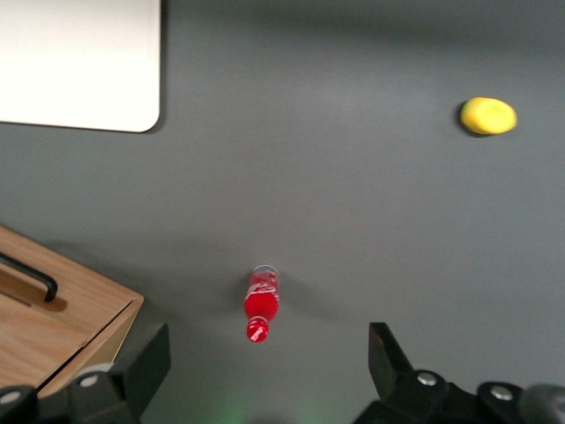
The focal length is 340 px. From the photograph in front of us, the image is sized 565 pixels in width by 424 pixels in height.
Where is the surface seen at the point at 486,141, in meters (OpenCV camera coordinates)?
(0.347, -0.122, 0.584)

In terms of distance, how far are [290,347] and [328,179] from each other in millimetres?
327

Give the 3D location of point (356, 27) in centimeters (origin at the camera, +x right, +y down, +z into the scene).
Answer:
(11.3, -30.0, 54.8)

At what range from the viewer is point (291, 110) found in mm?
570

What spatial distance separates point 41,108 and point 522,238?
0.870m

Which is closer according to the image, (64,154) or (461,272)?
(64,154)

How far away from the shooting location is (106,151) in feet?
1.890

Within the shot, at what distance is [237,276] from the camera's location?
621mm

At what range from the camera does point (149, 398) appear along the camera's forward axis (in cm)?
12.1

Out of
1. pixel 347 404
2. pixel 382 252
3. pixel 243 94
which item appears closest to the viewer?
pixel 243 94

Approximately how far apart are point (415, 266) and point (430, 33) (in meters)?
0.399

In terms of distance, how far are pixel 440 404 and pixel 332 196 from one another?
518mm

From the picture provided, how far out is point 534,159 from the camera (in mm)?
592

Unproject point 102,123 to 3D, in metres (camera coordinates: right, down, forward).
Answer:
(-0.308, -0.150, 0.566)

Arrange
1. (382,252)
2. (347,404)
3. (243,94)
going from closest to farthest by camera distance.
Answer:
1. (243,94)
2. (382,252)
3. (347,404)

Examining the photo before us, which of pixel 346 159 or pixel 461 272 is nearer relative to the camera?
pixel 346 159

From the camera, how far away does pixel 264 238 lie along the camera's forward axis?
1.995ft

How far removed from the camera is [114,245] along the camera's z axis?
0.606 metres

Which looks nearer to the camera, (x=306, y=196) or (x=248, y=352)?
(x=306, y=196)

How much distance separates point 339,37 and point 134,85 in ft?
1.132

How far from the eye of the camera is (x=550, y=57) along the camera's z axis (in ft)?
1.843

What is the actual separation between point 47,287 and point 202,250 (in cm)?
24.0

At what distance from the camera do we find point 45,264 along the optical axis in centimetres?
55.9
